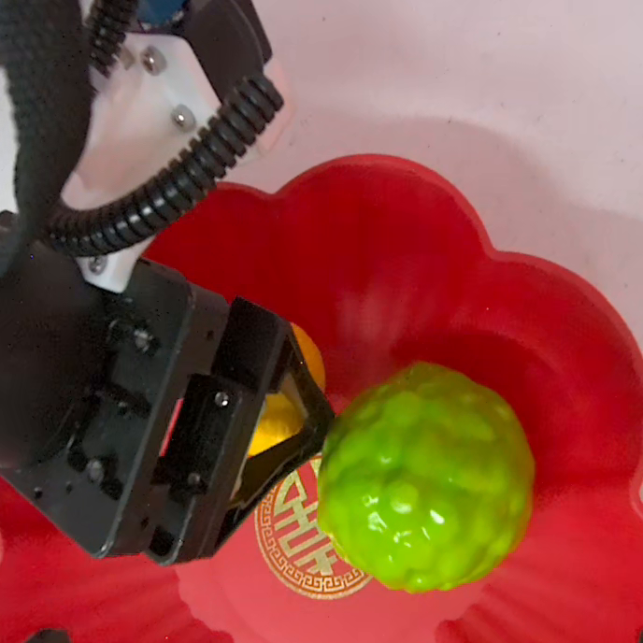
(1) To grasp the green ball at pixel (x=429, y=456), what opening width is needed? Tell me briefly.
Solution: Best guess: 7.1 cm.
(2) Who's farther from the camera here, the gold emblem at pixel (x=298, y=550) or the green ball at pixel (x=429, y=456)? Tell me briefly.
Solution: the gold emblem
